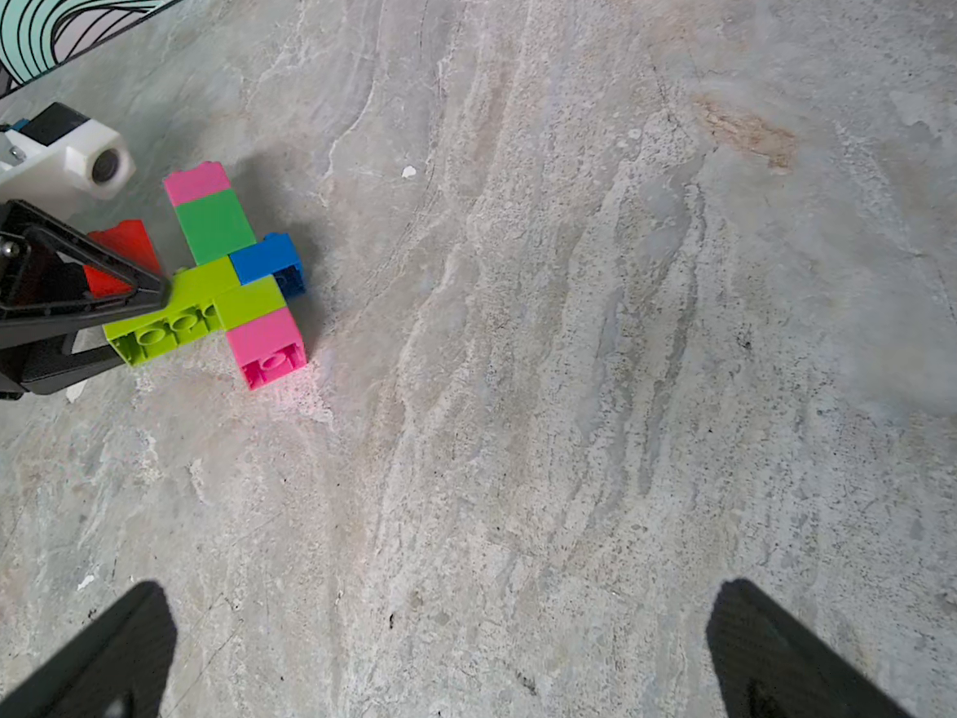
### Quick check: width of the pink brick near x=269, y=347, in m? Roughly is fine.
0.03 meters

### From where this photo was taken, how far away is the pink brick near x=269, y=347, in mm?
269 millimeters

